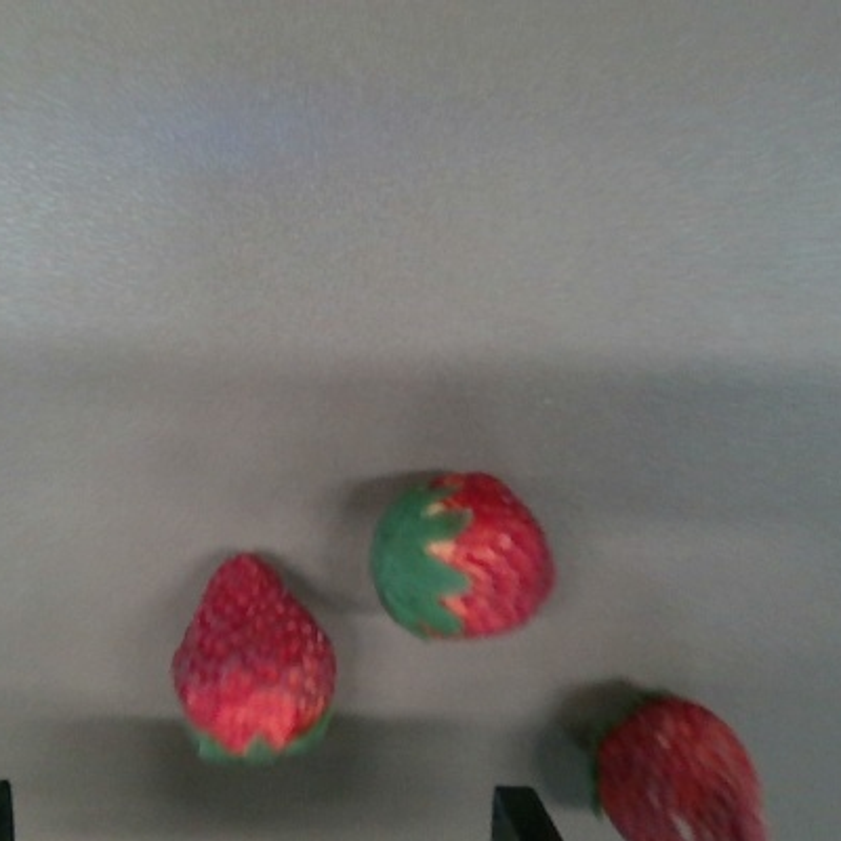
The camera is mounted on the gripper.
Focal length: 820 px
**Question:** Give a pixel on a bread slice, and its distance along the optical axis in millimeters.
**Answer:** I can't tell, because I don't see any bread slice.

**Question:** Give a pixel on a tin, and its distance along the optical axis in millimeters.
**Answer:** I don't see any tin in this image.

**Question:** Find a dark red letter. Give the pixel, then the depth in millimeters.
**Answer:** I don't see any dark red letter in this image.

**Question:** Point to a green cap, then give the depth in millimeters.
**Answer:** (413, 564), 140 mm

